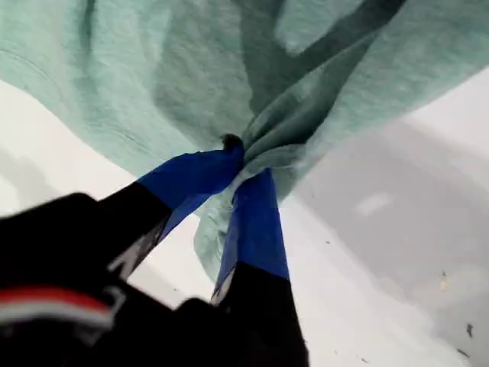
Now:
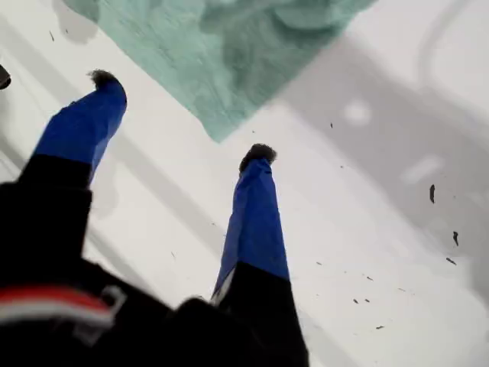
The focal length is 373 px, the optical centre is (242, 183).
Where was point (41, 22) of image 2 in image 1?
out of view
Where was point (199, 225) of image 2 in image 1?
[161, 286]
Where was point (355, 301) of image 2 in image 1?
out of view
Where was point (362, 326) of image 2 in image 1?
out of view
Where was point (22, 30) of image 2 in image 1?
out of view
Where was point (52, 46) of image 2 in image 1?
out of view
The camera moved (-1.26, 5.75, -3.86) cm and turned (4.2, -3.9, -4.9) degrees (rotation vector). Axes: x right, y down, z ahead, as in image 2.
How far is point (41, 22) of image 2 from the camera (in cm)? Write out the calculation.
Same point in image 1: out of view, so can't triangulate
Depth by eye ≈ 29.6 cm
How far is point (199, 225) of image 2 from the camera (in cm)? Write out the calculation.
Same point in image 1: (161, 286)
Lens distortion: small
With the camera's turn undone = (161, 286) rotated by (-4.2, 3.9, 4.9) degrees = (176, 308)
Parallax in y = 308 - 225 = 83 px
Pixels from centre = 308 - 183 = 125 px
Depth = (focal length * move down - pixels from centre * move ahead) / parallax = (373 * 5.75 - 125 * (-3.86)) / 83 = (2144.75 - (-482.5)) / 83 = 2627.25 / 83 = 31.7 cm
